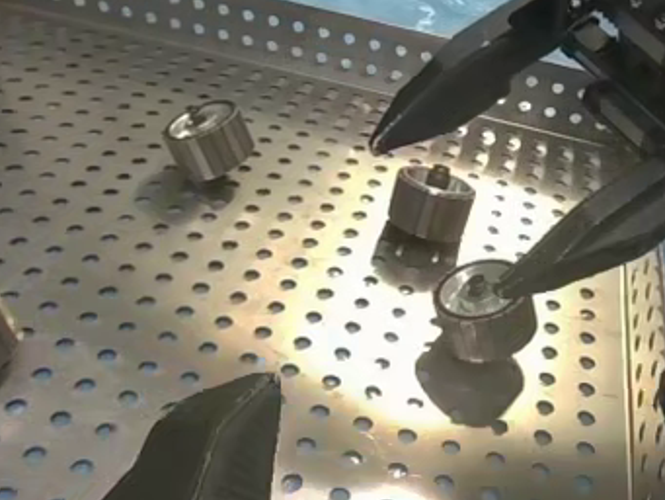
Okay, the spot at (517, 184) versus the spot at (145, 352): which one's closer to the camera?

spot at (145, 352)

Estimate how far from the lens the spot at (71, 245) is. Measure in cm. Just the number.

30.5

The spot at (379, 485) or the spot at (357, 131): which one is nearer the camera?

spot at (379, 485)

